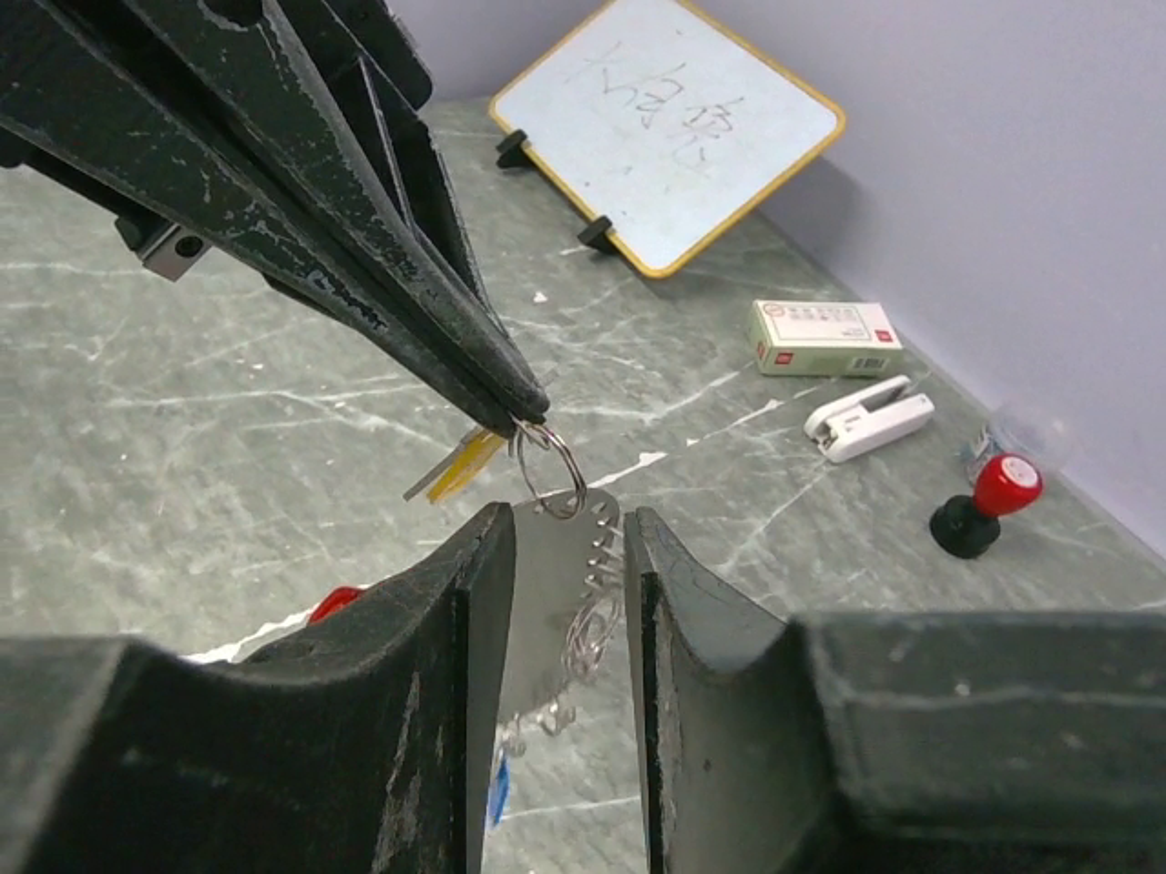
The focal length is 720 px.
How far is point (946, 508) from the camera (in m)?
0.494
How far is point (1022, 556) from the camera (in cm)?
50.0
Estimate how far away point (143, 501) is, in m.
0.417
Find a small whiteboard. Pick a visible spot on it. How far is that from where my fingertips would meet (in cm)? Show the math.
Where the fingertips would meet: at (581, 512), depth: about 14.9 cm
Small whiteboard: at (662, 122), depth: about 64.5 cm
Forward = object depth - fingertip depth = 64.5 - 14.9 = 49.6 cm
Right of the fingertips: about 6.2 cm
Down from the fingertips: about -29.6 cm
Straight-line distance = sqrt(forward^2 + right^2 + down^2) = sqrt(49.6^2 + 6.2^2 + (-29.6)^2) = 58.1 cm
